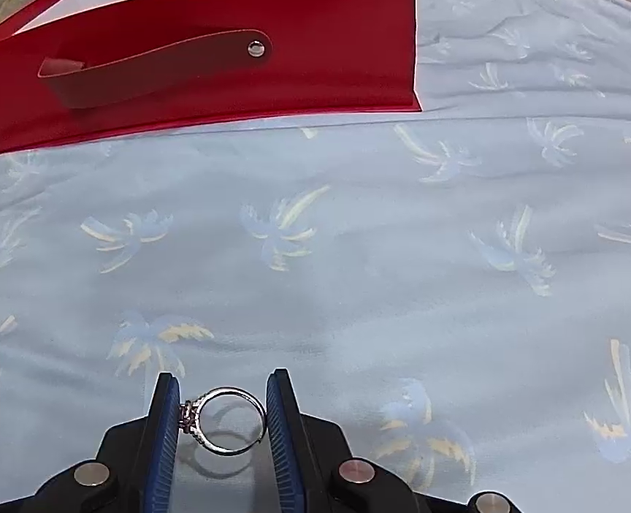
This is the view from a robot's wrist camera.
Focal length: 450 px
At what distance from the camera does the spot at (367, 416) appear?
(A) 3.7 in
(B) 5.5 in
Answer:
B
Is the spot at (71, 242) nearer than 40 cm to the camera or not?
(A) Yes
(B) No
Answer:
A
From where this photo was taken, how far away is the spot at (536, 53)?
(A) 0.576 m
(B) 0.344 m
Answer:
B
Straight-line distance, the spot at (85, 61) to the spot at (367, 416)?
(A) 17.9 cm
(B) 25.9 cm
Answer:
B
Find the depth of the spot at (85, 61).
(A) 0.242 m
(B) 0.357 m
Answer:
A
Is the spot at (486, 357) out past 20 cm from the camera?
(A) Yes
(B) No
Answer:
B
